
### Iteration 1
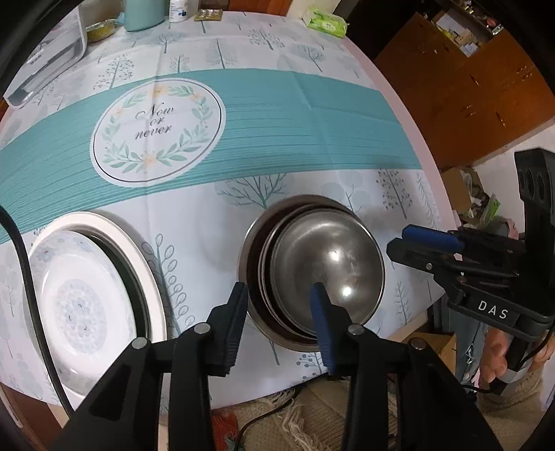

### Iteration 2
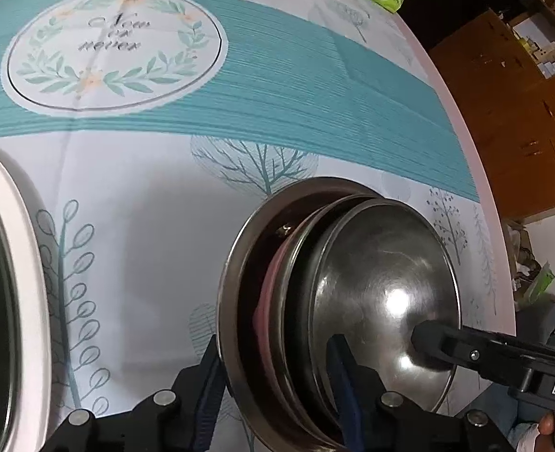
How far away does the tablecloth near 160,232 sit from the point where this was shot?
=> about 6.1 inches
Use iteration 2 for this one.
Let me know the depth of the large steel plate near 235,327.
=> about 4.0 inches
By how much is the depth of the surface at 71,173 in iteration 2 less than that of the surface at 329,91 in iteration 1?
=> 7.7 inches
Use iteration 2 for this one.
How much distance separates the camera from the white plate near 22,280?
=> about 3.8 inches
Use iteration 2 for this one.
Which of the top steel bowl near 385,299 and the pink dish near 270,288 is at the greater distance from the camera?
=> the top steel bowl
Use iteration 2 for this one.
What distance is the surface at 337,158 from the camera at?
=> about 9.5 inches
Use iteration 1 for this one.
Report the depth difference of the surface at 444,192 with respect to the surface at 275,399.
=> about 7.2 inches
